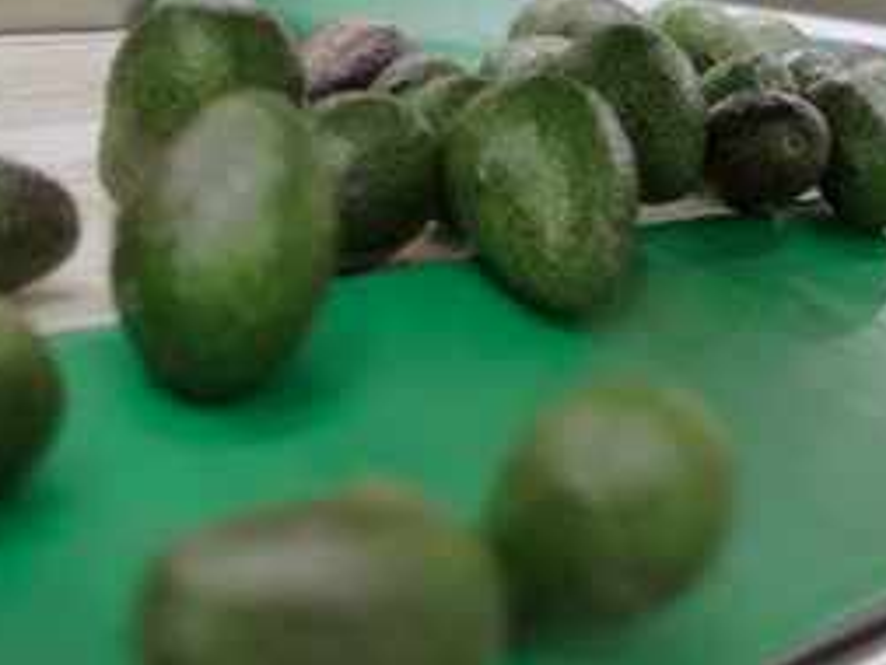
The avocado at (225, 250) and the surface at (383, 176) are 110 mm apart.
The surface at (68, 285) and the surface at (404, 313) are 119 mm apart.
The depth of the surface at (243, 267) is 772 mm.
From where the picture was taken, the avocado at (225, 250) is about 770 mm away.
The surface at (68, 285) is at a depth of 837 mm.
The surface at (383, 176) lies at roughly 869 mm from the camera.
